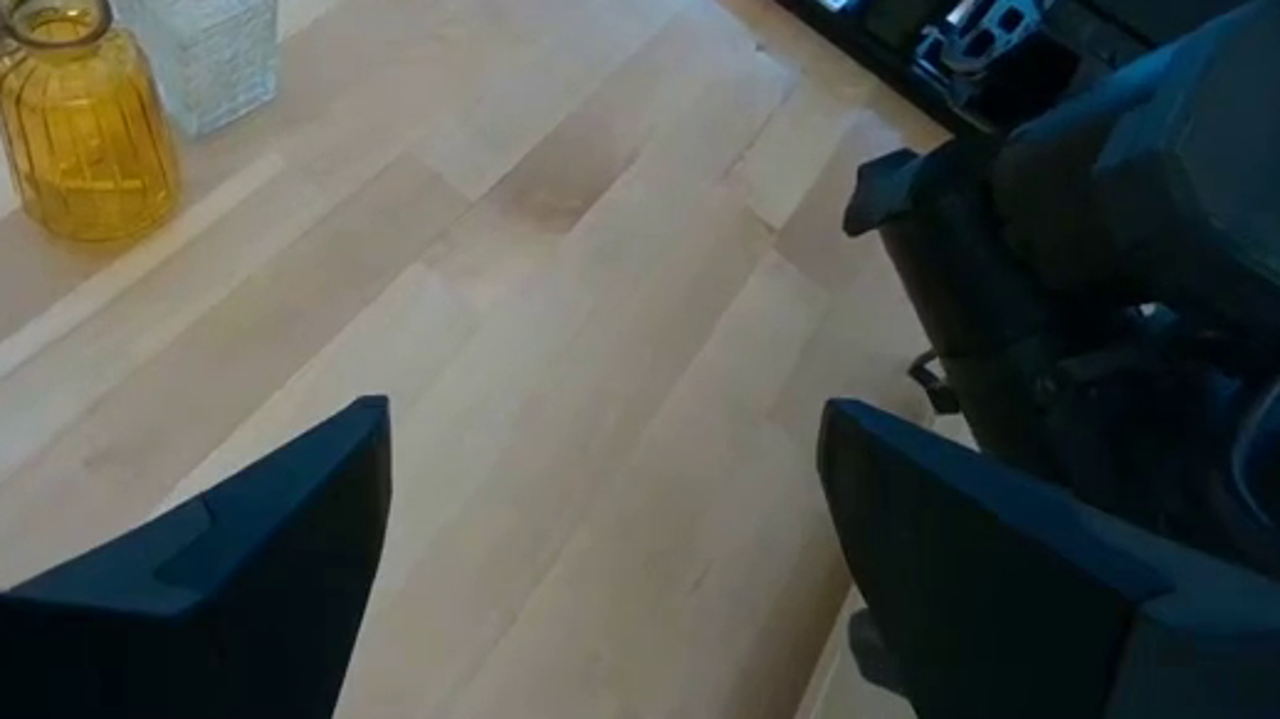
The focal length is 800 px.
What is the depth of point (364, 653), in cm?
31.2
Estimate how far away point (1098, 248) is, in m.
0.21
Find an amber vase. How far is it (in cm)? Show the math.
Position in the image: (92, 159)
Endpoints: (1, 131), (153, 86)
Size in the image = √((153 − 1)² + (131 − 86)²) = 159 px
Physical size ≈ 5.8 cm
Depth = focal length × physical size / size in the image = 800 × 5.8 / 159 = 29.2 cm
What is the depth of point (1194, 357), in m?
0.21
